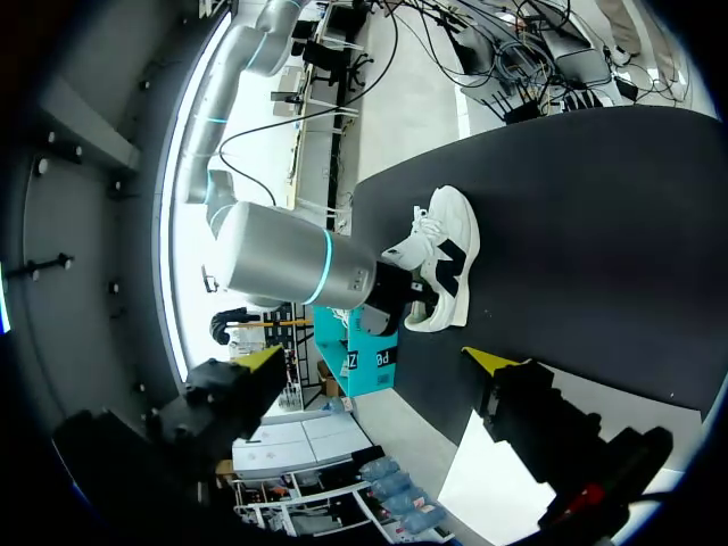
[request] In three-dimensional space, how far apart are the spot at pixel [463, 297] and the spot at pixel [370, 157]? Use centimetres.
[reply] 243
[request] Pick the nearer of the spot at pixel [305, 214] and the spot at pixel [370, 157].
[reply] spot at pixel [370, 157]
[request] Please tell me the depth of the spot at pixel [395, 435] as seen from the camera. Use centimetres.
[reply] 211
